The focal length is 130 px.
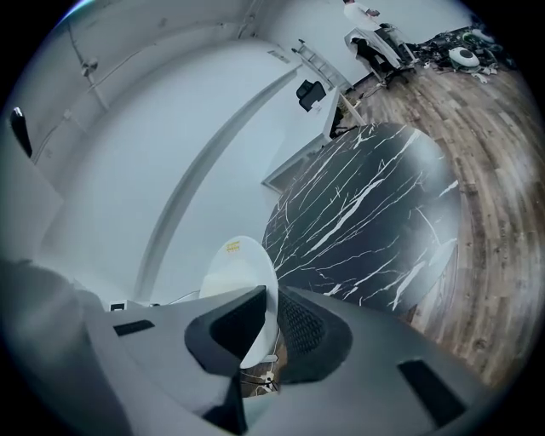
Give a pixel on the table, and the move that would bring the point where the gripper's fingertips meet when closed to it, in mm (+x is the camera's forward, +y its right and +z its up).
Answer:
(366,205), offset (174, 240, 85)

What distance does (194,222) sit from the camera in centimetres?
117.6

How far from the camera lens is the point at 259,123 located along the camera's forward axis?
1542mm

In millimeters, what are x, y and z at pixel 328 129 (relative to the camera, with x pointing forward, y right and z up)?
(687, 348, 571)

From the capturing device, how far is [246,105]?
4.555ft

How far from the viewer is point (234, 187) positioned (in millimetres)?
1371

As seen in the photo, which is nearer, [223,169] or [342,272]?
[342,272]

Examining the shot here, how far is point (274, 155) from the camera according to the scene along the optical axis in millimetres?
1585

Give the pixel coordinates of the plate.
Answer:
(239, 277)

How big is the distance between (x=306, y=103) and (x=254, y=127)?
0.955 meters

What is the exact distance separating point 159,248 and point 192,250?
0.343 m

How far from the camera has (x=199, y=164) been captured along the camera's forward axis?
3.980 ft

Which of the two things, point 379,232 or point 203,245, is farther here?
point 203,245

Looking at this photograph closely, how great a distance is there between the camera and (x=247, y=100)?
4.484 feet

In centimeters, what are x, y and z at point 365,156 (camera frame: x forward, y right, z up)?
(34.2, 30.0, 20.3)

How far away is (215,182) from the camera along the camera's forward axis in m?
1.282

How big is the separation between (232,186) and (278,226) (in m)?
0.940

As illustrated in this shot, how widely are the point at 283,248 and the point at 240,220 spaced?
955mm

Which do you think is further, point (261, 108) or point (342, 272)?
point (261, 108)
